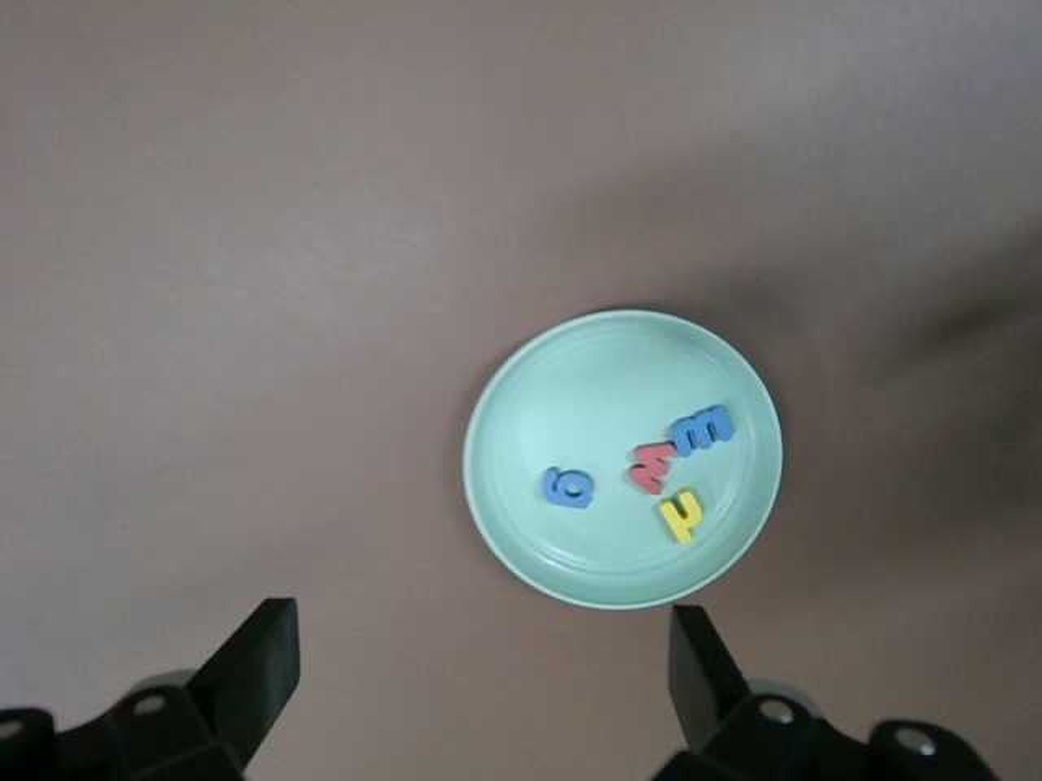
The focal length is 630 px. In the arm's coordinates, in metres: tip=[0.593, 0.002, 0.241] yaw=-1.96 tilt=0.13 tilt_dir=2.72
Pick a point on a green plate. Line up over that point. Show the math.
Green plate: at (603, 386)
Where the gripper would land: (511, 411)
Error right in the picture ≈ 0.059 m
Error up in the picture ≈ 0.014 m
Picture right, in the arm's axes = (cos(yaw), sin(yaw)) = (cos(-1.96), sin(-1.96)) = (-0.379, -0.925)
Picture up, in the arm's axes = (-sin(yaw), cos(yaw)) = (0.925, -0.379)
Move = error right × picture right + error up × picture up = 0.059 × (-0.379, -0.925) + 0.014 × (0.925, -0.379) = (-0.009, -0.060) m
Goal = tip + move = (0.593, 0.002) + (-0.009, -0.060) = (0.584, -0.058) m
Distance to move = √((-0.009)² + (-0.060)²) = 0.061 m
Lined up to begin with (within 0.02 m)? 0.061 ≥ 0.02, so no
